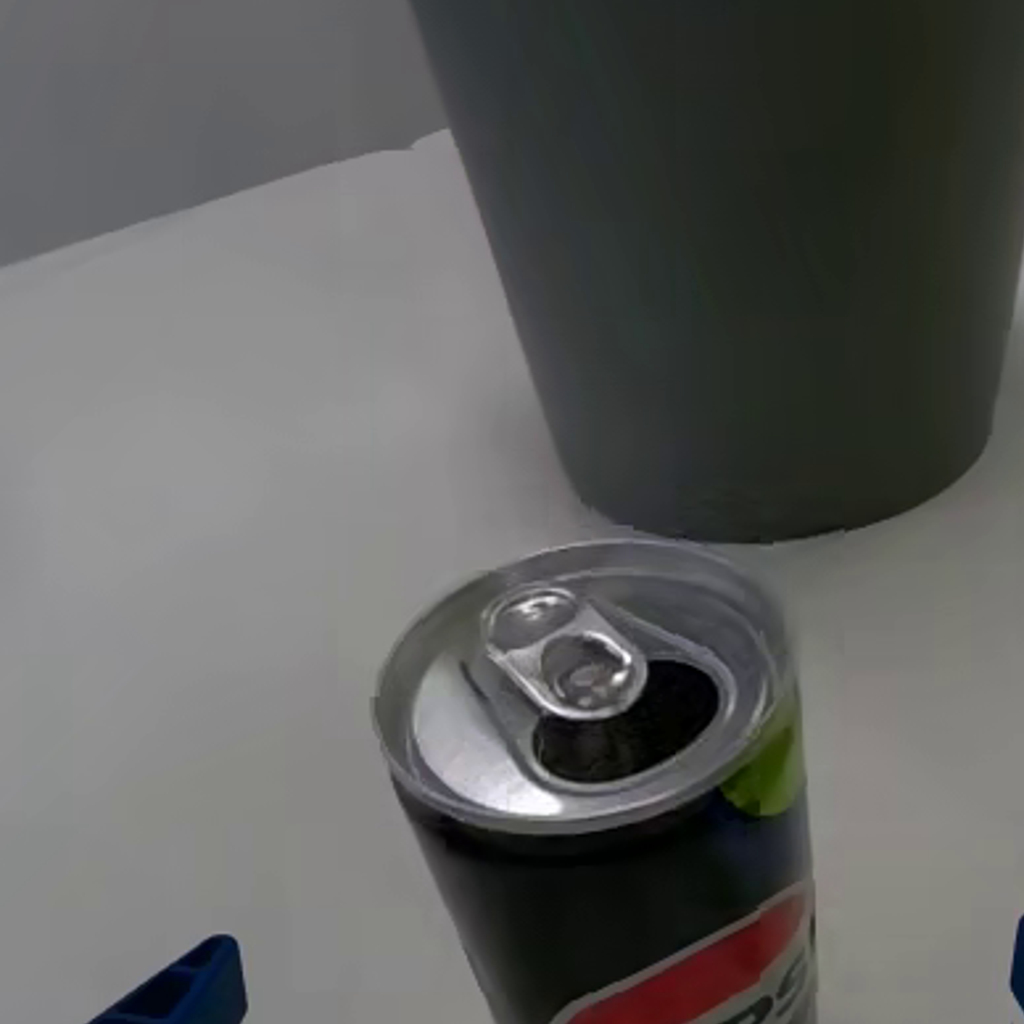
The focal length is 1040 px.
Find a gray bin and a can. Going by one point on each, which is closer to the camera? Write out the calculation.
Gray bin: pixel (742, 151), depth: about 24.3 cm
Can: pixel (624, 890), depth: about 11.4 cm
Compare the depths: 11.4 < 24.3
Closer to the camera: can
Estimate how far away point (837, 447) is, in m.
0.302
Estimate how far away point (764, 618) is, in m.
0.131
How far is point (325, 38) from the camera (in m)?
0.771
